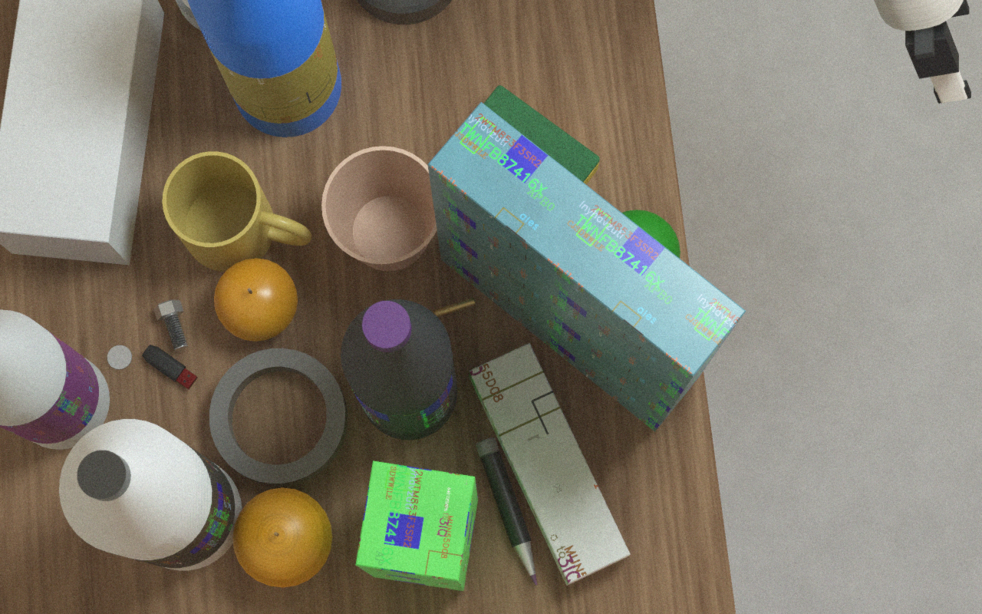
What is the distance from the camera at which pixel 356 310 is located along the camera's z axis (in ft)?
4.847

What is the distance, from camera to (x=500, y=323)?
1.475 m

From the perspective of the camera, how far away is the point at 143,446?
3.918 ft

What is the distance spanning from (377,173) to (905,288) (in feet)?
3.121

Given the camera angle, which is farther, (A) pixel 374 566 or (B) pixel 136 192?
(B) pixel 136 192

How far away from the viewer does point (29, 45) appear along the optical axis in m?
1.432

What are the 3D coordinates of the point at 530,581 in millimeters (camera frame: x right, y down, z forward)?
(30, 210, 1438)

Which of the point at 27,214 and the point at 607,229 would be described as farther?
the point at 27,214

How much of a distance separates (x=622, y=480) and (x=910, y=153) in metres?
0.929

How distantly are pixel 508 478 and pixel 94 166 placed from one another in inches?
15.48

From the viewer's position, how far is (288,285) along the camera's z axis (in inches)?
56.50

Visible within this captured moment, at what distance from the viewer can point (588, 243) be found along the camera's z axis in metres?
1.187

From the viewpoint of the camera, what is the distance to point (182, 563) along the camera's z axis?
1.366 m

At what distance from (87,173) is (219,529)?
0.945 feet

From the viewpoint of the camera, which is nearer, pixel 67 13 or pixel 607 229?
pixel 607 229

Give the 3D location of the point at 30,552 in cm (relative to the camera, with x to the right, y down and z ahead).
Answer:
(-35.5, 18.9, 144.4)

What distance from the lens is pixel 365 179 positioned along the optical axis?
1.449 metres
